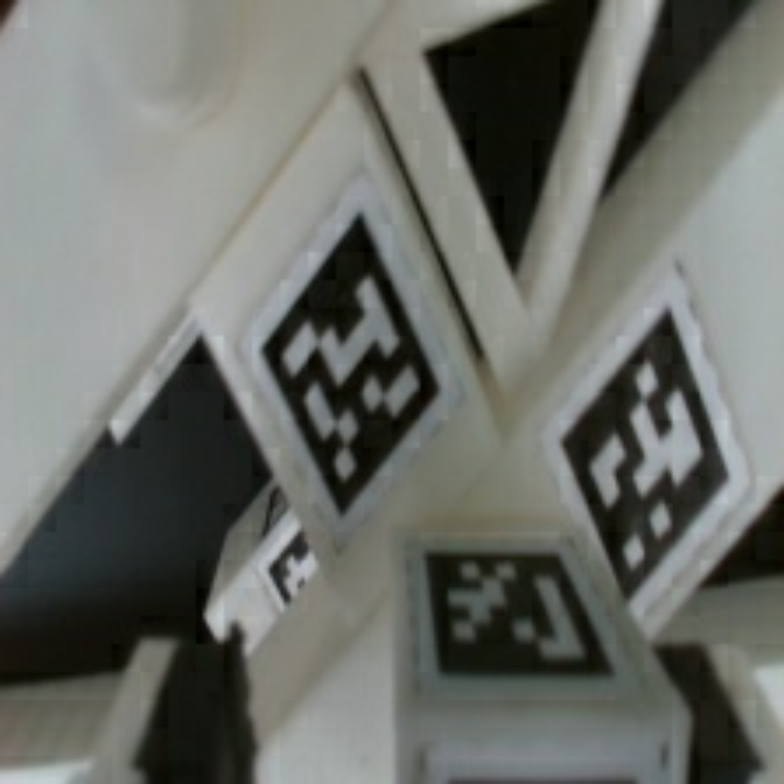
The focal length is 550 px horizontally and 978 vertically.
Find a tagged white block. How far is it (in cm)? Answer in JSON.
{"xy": [519, 659], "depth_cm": 6.5}
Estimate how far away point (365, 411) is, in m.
0.088
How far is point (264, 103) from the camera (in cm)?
8.0
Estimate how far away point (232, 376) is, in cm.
8.6
